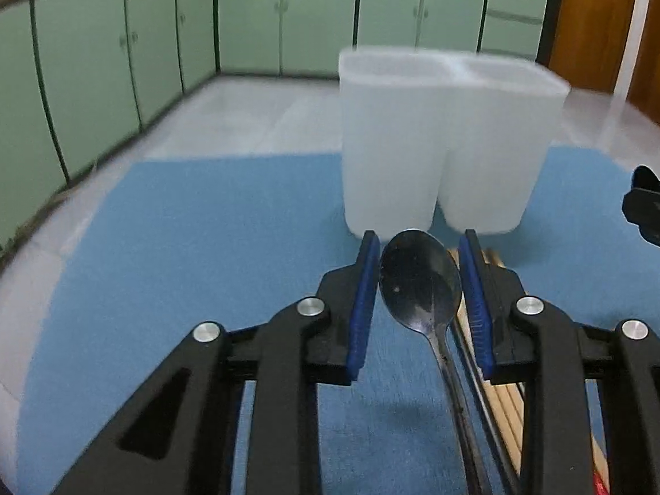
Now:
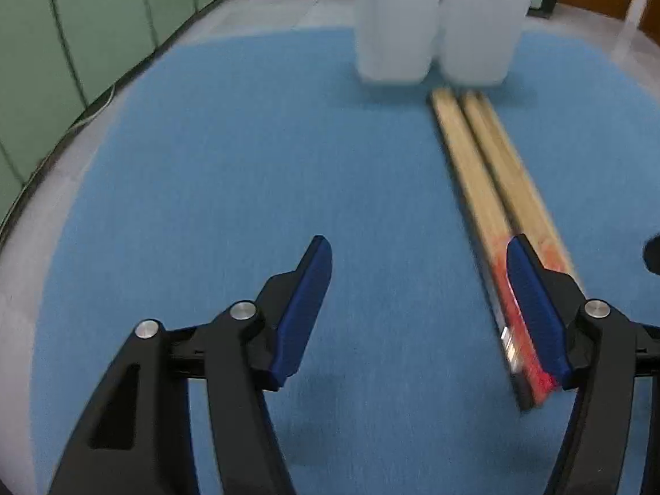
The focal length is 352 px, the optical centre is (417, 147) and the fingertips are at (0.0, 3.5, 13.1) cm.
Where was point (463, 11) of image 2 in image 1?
[473, 149]
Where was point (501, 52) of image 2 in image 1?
[517, 197]
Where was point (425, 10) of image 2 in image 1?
[427, 150]
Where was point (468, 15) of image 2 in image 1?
[479, 155]
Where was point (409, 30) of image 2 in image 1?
[409, 179]
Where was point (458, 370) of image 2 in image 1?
out of view
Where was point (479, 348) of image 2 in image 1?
out of view
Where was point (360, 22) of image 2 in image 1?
[350, 160]
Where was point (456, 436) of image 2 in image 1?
out of view
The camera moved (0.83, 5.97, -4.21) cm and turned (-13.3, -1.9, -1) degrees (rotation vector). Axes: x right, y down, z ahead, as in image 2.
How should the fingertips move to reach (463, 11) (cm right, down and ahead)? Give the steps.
In image 1: (473, 149)
Lens distortion: too large to triangulate
Estimated depth ≈ 26.2 cm
Right of the camera ≈ 3.6 cm
Down from the camera ≈ -10.8 cm
Offset = (right, down, depth) - fingertips = (3.6, -10.8, 26.2) - (0.0, 3.5, 13.1) = (3.6, -14.3, 13.1) cm
If I closed now, would that point be between the fingertips? no
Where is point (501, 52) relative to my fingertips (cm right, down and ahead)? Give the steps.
In image 1: (517, 197)
Lens distortion: too large to triangulate
Estimated depth ≈ 29.4 cm
Right of the camera ≈ 7.3 cm
Down from the camera ≈ -8.4 cm
Offset = (right, down, depth) - fingertips = (7.3, -8.4, 29.4) - (0.0, 3.5, 13.1) = (7.3, -11.9, 16.3) cm
If I closed now, would that point be between the fingertips? no
